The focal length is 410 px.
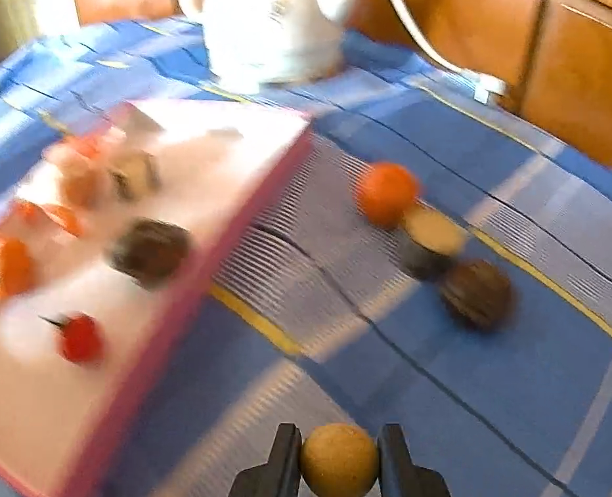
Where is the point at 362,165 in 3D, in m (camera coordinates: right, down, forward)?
(0.041, -0.064, 0.299)

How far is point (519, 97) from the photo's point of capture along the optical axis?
1.312 feet

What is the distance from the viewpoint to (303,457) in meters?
0.10

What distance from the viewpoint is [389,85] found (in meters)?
0.41

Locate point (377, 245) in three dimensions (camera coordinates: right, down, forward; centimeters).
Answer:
(4.4, -0.2, 24.6)

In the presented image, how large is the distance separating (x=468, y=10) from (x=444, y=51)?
0.07 m

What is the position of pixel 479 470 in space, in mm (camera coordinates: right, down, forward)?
(78, 98, 149)

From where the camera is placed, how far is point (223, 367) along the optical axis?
0.596 ft

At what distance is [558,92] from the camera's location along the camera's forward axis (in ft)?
1.18

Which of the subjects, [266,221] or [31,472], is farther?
[266,221]

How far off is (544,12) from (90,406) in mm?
509

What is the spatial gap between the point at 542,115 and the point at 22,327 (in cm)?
51.8

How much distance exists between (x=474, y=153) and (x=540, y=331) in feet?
0.58

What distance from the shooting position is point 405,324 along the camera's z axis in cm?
20.6

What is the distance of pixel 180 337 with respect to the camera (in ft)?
0.65

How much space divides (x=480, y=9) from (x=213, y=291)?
41.7 cm

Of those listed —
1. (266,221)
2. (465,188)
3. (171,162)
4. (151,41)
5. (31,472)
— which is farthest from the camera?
(151,41)

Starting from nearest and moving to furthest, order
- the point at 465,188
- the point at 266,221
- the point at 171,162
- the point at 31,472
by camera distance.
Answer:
the point at 31,472 → the point at 266,221 → the point at 465,188 → the point at 171,162

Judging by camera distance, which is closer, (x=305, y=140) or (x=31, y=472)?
(x=31, y=472)

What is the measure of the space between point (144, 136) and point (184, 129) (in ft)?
0.13

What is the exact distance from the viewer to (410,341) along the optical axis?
0.20 metres

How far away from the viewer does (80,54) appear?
66.9 centimetres

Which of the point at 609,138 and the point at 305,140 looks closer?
the point at 305,140
